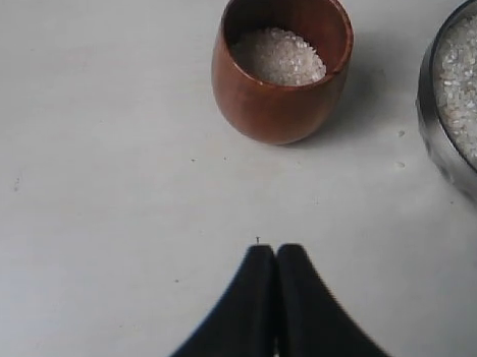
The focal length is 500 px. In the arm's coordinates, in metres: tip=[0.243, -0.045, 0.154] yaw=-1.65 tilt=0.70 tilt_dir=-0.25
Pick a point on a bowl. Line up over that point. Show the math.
Bowl: pixel (274, 114)
Going straight down, the gripper lands at: (230, 306)
Offset right in the image ≈ 0.017 m
Offset up in the image ≈ 0.092 m
Image right, in the arm's axes = (cos(yaw), sin(yaw)) = (cos(-1.65), sin(-1.65)) = (-0.079, -0.997)
Image up, in the arm's axes = (-sin(yaw), cos(yaw)) = (0.997, -0.079)
Move = offset right × image right + offset up × image up = 0.017 × (-0.079, -0.997) + 0.092 × (0.997, -0.079) = (0.090, -0.024) m
New position = tip + move = (0.243, -0.045) + (0.090, -0.024) = (0.333, -0.069) m
Length of the move = √(0.090² + (-0.024)²) = 0.093 m
Lined up before moving (within 0.02 m)? 0.093 ≥ 0.02, so no
